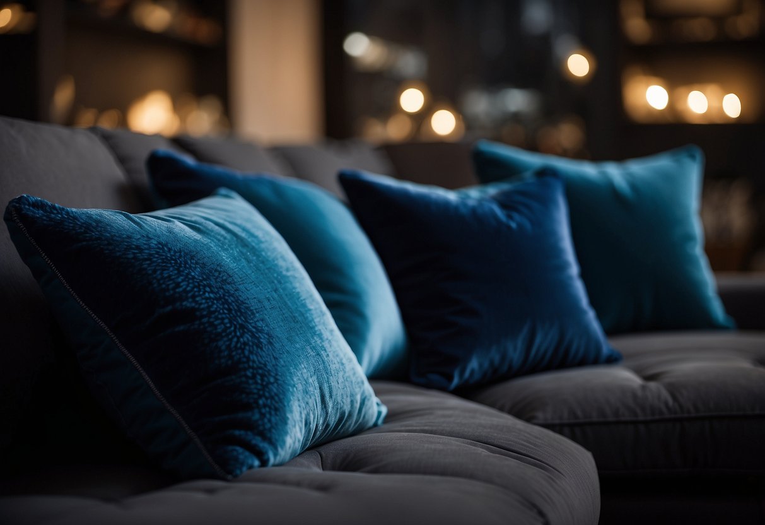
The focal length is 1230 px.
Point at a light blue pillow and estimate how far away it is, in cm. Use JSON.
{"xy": [197, 330], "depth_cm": 153.1}
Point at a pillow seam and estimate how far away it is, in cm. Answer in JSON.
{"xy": [121, 348], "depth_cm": 152.7}
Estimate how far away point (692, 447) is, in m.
1.887
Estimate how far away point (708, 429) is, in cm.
188.7
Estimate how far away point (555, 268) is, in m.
2.134
